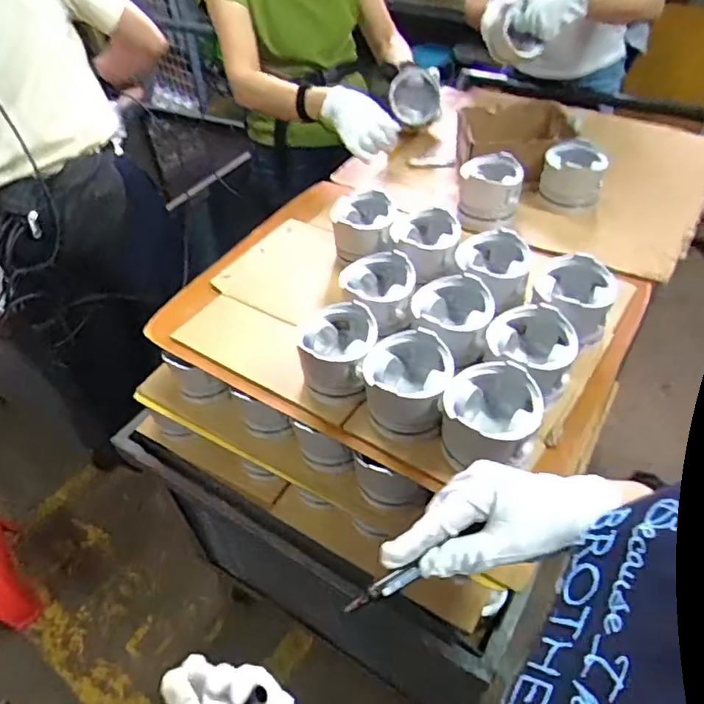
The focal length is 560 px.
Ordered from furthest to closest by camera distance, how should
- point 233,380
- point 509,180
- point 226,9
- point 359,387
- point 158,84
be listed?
point 158,84, point 226,9, point 509,180, point 233,380, point 359,387

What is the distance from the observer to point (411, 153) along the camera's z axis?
1.13 metres

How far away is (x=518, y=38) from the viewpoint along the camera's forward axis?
1.09 meters

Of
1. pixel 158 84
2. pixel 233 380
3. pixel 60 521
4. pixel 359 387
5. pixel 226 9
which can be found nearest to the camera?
pixel 359 387

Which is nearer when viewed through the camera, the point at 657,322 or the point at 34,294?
the point at 657,322

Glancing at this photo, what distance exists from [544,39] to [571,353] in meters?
0.81

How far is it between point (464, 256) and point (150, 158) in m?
1.67

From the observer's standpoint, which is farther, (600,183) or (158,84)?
(158,84)

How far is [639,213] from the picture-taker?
38.18 inches

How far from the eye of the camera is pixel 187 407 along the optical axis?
0.88 meters

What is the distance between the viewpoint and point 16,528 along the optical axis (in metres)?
1.57

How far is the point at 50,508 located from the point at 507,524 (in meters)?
1.61

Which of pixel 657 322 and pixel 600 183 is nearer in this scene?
pixel 657 322

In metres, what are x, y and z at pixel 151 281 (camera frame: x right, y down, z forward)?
(-0.389, -0.136, 1.085)

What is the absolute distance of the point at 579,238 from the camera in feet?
3.13

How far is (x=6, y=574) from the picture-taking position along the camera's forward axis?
4.315 ft

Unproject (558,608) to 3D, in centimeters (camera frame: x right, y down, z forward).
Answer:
(12.0, 14.9, 32.4)

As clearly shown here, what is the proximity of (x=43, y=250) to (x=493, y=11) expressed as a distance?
39.15 inches

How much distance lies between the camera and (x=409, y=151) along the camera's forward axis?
1126 mm

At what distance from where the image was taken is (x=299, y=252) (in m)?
1.00

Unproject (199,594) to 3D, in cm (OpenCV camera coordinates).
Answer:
(-39.8, 63.1, 145.5)

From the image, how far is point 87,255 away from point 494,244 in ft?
2.31

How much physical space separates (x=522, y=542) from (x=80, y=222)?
0.92 m
